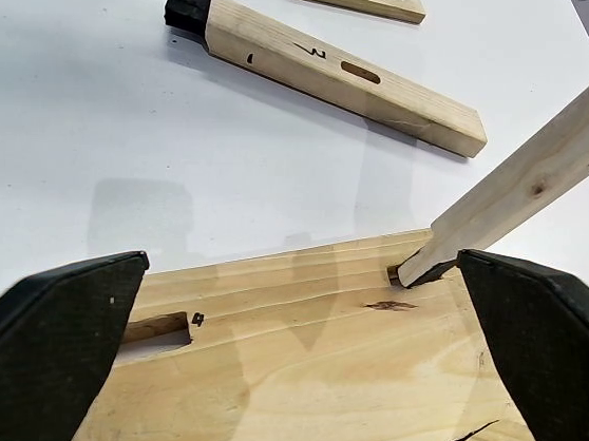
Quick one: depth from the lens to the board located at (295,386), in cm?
about 13.4cm

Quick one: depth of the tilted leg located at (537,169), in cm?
about 11.3cm

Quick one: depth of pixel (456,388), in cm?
about 15.6cm

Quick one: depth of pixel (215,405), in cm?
about 12.3cm

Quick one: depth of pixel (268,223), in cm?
about 19.5cm

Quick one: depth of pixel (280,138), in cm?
about 22.3cm

